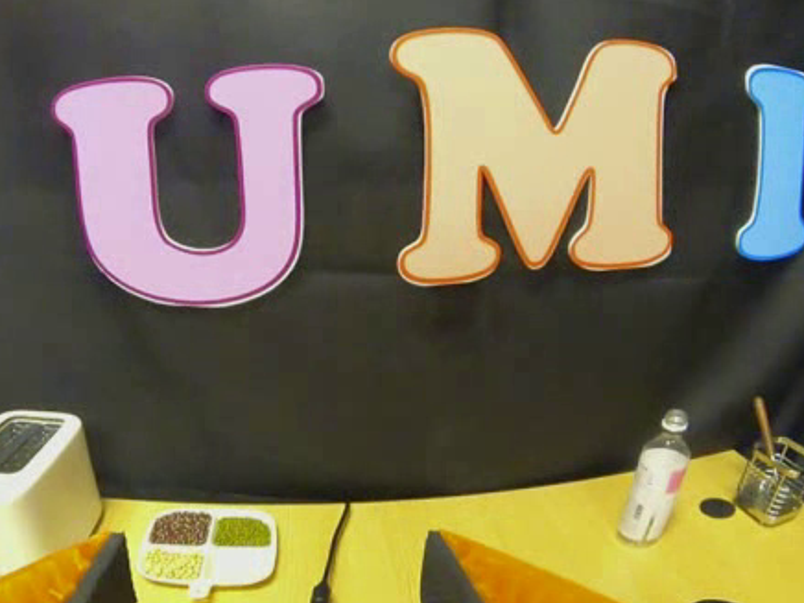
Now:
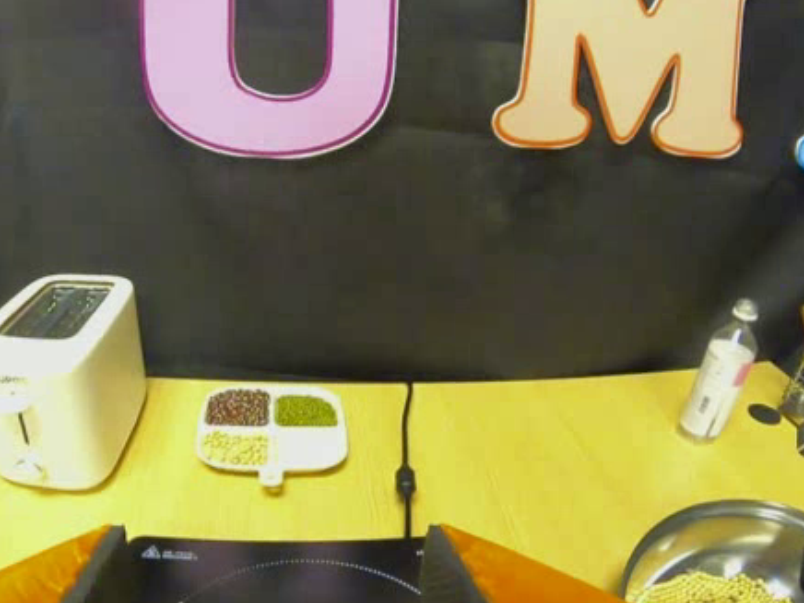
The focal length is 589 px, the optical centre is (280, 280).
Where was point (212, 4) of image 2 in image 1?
[135, 163]
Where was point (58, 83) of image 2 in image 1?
[8, 235]
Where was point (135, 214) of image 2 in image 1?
[86, 355]
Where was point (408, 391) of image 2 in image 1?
[344, 511]
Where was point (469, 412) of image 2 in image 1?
[402, 527]
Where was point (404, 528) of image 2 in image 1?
out of view
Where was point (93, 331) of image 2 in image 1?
[39, 464]
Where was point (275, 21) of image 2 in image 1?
[193, 175]
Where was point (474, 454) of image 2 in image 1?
[401, 567]
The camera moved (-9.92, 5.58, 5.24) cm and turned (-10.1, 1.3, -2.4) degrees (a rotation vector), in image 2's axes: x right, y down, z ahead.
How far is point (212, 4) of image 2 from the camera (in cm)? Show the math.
Match in image 1: (135, 163)
Lens distortion: too large to triangulate
Estimated depth ≈ 55.2 cm
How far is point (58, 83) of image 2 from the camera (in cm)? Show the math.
Match in image 1: (8, 235)
Lens distortion: too large to triangulate
Estimated depth ≈ 59.7 cm
